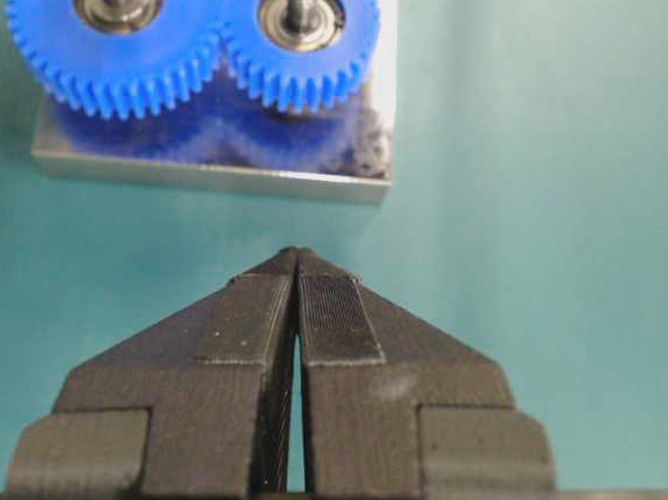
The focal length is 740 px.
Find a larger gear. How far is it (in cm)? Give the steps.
Position in the image: (142, 71)
Edge pixels: (16, 42), (219, 42)
Size in the image = 219 - 16 = 203 px
Physical size ≈ 7.1 cm
Depth = focal length * physical size / size in the image = 740 * 7.1 / 203 = 25.9 cm
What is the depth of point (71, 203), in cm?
30.4
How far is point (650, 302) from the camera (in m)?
0.311
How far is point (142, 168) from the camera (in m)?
0.296
